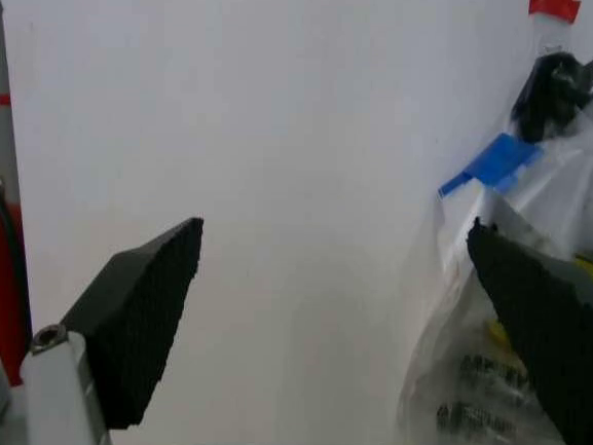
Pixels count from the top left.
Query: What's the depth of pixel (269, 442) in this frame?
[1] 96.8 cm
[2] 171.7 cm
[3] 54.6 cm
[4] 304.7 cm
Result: [3] 54.6 cm
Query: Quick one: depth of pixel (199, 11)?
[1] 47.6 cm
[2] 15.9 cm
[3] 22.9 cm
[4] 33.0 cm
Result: [1] 47.6 cm
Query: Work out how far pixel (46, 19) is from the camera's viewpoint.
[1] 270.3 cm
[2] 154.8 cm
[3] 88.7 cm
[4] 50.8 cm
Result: [4] 50.8 cm
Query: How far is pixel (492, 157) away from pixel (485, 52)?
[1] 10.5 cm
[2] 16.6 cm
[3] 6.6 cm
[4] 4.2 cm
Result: [1] 10.5 cm
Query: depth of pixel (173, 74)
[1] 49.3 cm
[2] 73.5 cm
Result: [1] 49.3 cm
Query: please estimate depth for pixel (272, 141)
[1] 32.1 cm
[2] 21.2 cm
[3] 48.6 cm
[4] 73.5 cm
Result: [3] 48.6 cm
